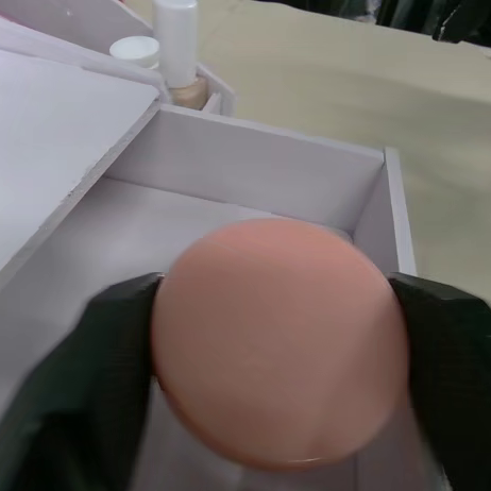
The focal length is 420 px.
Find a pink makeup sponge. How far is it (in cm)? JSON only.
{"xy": [281, 337], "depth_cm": 7.8}
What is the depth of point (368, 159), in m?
0.164
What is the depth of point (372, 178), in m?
0.169
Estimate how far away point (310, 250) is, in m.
0.089
